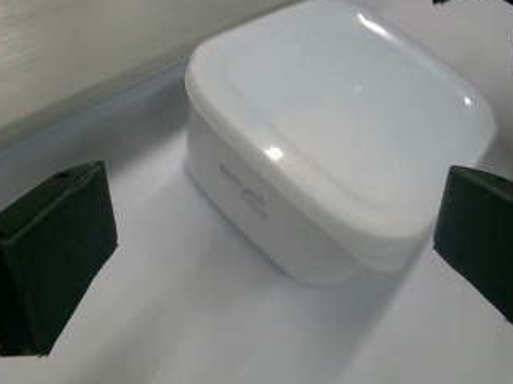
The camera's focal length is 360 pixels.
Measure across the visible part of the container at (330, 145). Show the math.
Actual size ~ 12.8 cm
Edges: (246, 235), (392, 28)
Size in the image = sqrt((392 - 246)**2 + (235 - 28)**2) = 253 px
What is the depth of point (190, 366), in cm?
13.9
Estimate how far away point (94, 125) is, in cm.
19.1
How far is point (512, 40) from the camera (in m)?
0.377
